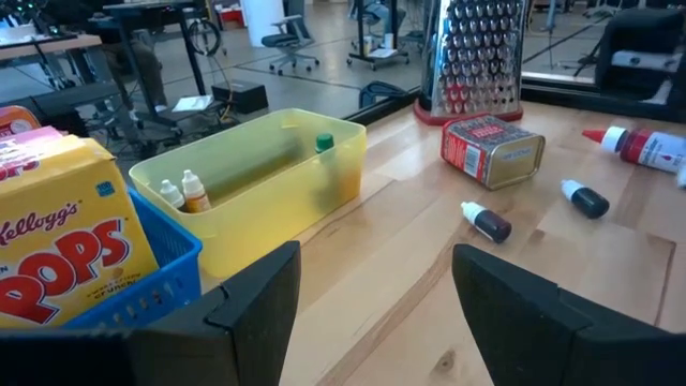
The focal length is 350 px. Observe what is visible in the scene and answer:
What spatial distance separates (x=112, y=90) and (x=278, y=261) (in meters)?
2.868

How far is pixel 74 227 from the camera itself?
166 mm

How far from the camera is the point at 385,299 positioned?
9.40 inches

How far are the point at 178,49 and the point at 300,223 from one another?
5.443 meters

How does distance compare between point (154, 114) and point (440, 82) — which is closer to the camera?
point (440, 82)

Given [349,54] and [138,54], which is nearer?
[138,54]

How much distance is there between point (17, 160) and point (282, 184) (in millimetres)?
151

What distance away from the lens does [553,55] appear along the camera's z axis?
371.5cm

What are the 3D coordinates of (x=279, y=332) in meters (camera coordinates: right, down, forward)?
(-0.017, 0.034, 0.085)

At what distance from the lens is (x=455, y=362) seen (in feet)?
0.645

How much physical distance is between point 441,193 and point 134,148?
2887mm

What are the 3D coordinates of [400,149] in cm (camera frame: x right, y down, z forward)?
(6.9, -5.9, 44.0)

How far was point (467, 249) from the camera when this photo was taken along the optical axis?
10.0cm

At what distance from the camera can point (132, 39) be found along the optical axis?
8.719 ft

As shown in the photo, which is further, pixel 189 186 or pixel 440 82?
pixel 440 82

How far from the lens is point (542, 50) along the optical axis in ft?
12.725

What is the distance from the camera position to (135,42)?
2.736 m

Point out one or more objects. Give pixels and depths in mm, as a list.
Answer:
- red bottle [643,145]: 348 mm
- red tin [492,150]: 323 mm
